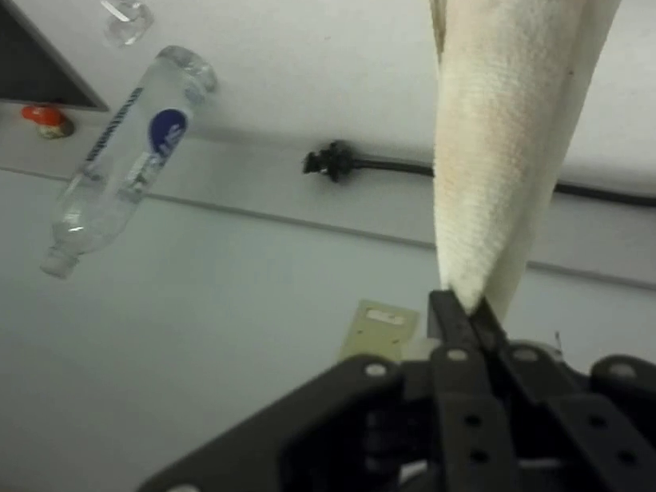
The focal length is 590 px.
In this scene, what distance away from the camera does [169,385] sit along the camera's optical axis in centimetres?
70.0

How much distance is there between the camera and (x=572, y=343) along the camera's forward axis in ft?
1.822

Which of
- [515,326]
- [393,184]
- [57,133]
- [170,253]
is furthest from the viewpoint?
[57,133]

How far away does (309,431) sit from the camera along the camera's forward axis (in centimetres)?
10.1

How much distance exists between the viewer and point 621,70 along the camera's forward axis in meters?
0.481

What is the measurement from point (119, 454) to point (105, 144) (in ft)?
1.168

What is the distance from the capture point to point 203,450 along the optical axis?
0.098 m

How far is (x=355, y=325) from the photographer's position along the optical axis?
2.117 feet

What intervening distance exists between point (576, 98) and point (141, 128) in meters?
0.605

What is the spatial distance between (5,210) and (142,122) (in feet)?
1.405

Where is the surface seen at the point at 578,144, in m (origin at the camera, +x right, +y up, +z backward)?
(0.248, 0.100, -0.573)

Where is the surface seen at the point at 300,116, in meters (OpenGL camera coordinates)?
(-0.033, 0.161, -0.728)

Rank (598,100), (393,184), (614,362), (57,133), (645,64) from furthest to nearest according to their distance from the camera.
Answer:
(57,133) > (393,184) > (598,100) > (645,64) > (614,362)

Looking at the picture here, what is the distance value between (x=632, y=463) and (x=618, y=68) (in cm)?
47.5

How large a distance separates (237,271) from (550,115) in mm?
615

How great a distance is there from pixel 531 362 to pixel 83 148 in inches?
38.26

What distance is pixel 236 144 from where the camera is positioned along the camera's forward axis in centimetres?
84.0

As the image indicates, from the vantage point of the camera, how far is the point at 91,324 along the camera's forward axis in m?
0.789

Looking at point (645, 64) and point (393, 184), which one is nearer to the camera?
point (645, 64)

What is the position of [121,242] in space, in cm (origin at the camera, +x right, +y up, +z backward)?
(-29.2, 0.5, -83.9)

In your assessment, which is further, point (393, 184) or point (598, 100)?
point (393, 184)

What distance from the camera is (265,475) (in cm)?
9.1

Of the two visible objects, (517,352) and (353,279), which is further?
(353,279)
